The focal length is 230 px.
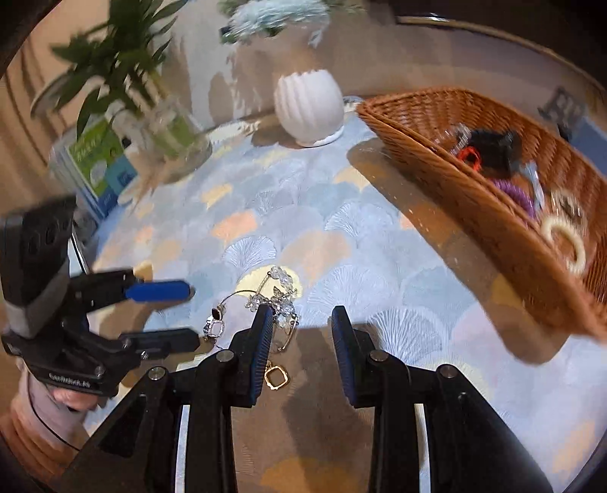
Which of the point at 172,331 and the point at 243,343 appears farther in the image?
the point at 172,331

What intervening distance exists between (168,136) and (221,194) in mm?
199

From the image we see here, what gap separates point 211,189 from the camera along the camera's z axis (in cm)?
32.0

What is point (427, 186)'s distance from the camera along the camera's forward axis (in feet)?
0.608

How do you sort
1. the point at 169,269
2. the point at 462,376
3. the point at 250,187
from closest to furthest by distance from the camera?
the point at 462,376, the point at 169,269, the point at 250,187

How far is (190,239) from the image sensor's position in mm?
259

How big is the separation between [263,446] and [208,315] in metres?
0.115

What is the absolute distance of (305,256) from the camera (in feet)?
0.619

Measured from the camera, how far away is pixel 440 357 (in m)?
0.110

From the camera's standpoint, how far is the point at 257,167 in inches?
12.32

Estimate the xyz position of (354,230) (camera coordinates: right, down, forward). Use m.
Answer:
(0.043, -0.018, 0.189)

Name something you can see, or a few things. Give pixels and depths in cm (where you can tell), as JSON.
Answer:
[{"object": "purple coil", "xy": [515, 192]}, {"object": "cream ring", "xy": [565, 243]}, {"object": "small gold square link", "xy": [277, 377], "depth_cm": 13.5}]

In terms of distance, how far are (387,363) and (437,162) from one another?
12.0 centimetres

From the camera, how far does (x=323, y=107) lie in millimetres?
249

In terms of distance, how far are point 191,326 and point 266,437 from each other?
4.50 inches

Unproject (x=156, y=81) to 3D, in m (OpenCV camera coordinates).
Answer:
(-0.247, -0.289, 0.255)

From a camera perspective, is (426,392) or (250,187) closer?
(426,392)

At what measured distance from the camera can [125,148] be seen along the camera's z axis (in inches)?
17.19
